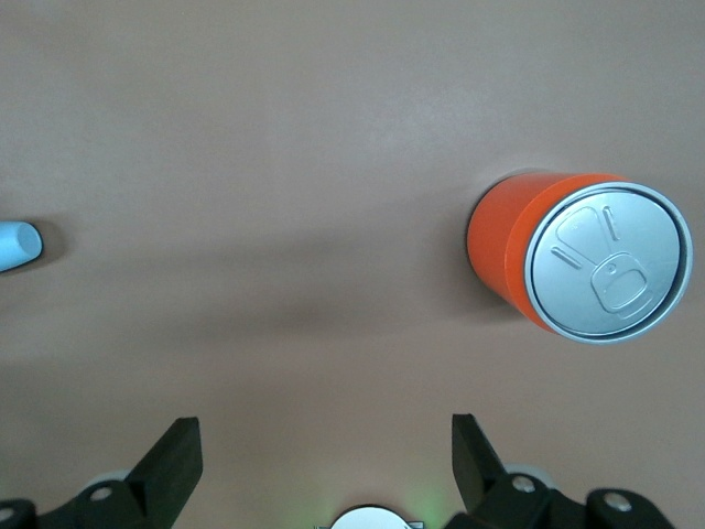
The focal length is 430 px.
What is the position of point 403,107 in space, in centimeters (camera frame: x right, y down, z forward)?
(6.5, -21.2, 56.8)

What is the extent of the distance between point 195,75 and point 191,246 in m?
0.23

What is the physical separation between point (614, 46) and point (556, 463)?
616mm

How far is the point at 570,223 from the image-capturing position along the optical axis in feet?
1.38

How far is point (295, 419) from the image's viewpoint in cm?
67.2

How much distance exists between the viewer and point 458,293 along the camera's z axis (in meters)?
0.62

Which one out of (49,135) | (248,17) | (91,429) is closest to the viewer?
(248,17)

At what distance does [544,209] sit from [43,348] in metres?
0.73

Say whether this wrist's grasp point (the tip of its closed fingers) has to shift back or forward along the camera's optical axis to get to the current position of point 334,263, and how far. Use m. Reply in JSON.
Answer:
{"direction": "forward", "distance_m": 0.452}

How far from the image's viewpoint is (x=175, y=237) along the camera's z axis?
0.61 m

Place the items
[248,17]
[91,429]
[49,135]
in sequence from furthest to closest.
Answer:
[91,429] → [49,135] → [248,17]

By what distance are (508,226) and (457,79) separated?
0.727 ft

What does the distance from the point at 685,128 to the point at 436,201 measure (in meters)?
0.34

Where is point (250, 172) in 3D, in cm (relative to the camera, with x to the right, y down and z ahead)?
(-14.5, -13.0, 58.9)

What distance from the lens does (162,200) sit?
1.966 feet

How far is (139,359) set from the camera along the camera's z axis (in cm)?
65.4

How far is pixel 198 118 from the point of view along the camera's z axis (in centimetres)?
57.5

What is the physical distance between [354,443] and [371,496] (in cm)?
10.4

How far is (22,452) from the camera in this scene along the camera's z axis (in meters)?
0.69

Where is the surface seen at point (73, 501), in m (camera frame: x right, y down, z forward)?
(-0.068, 0.057, 0.102)

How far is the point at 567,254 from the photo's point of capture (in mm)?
429

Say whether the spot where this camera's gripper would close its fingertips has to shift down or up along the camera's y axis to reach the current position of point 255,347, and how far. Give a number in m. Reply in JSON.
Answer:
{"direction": "down", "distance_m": 0.064}

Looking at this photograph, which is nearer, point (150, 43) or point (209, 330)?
point (150, 43)

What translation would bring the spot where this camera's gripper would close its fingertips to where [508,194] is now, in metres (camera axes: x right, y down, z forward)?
(0.198, -0.147, 0.355)

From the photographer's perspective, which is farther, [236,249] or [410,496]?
[410,496]

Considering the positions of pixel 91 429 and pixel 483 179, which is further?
pixel 91 429

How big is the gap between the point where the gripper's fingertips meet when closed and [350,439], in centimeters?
55.8
